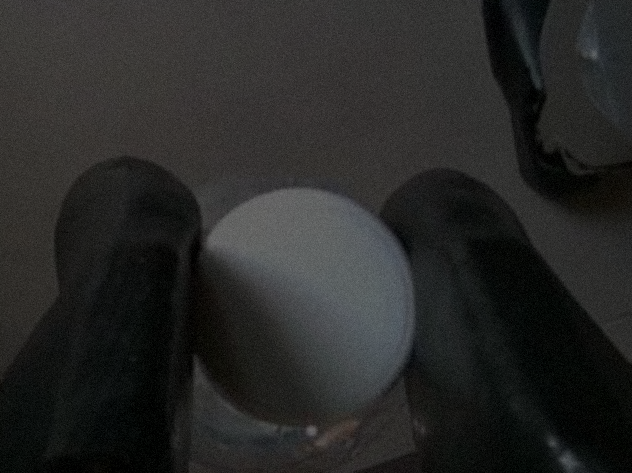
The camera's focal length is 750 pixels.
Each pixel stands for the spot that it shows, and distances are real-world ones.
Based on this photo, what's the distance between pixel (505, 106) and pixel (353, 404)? Approximately 52.8 centimeters
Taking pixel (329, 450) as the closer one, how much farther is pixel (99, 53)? Approximately 49.8 centimeters
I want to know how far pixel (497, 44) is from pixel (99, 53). Approximately 31.4 centimeters
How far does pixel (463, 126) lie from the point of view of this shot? Approximately 58.8 centimeters
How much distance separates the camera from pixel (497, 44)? Approximately 53.4 centimeters
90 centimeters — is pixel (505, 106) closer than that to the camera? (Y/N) Y
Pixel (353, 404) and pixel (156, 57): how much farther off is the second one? Approximately 50.3 centimeters
